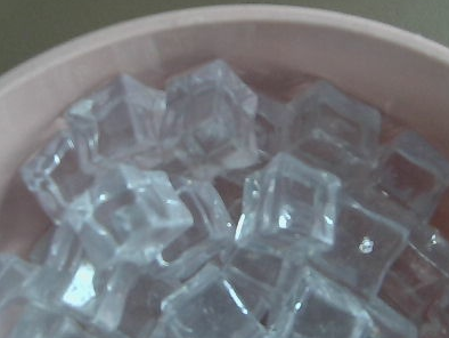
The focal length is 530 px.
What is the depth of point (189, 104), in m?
0.14
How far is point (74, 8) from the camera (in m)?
0.21
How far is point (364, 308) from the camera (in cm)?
15.5
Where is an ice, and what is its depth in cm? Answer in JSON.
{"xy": [290, 198], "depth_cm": 15.1}
